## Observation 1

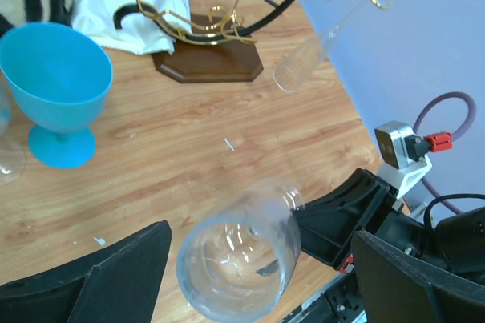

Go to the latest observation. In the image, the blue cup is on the left.
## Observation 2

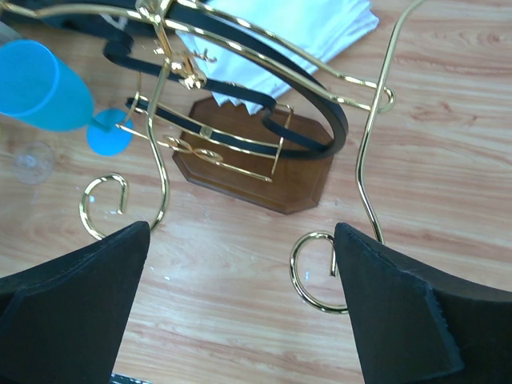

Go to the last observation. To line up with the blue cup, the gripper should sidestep left.
